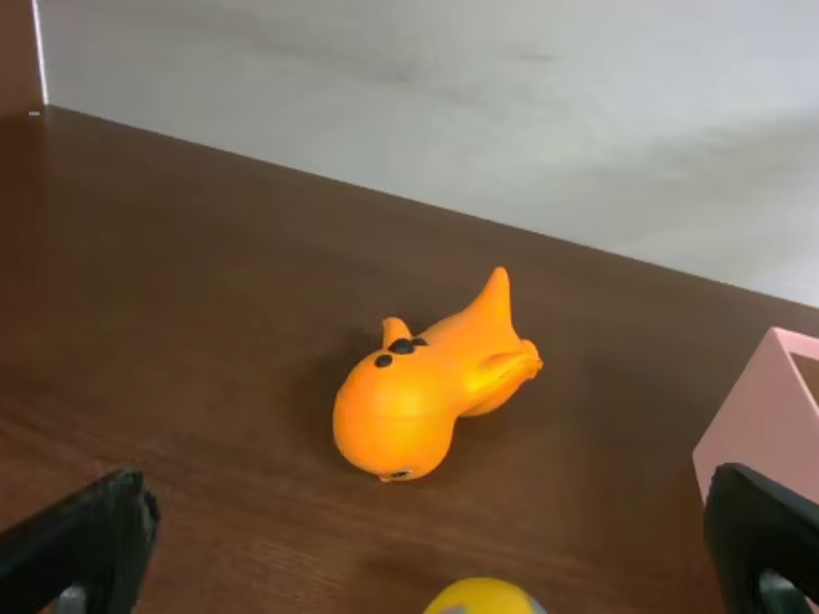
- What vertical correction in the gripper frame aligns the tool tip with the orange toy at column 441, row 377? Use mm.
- You'd move 98 millimeters down.
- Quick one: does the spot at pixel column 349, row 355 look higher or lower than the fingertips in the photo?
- The spot at pixel column 349, row 355 is higher in the photo.
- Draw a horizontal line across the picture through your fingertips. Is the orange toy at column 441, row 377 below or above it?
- The orange toy at column 441, row 377 appears above the fingertips in the picture.
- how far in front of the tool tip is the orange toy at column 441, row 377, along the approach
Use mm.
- I'd say 178 millimeters.
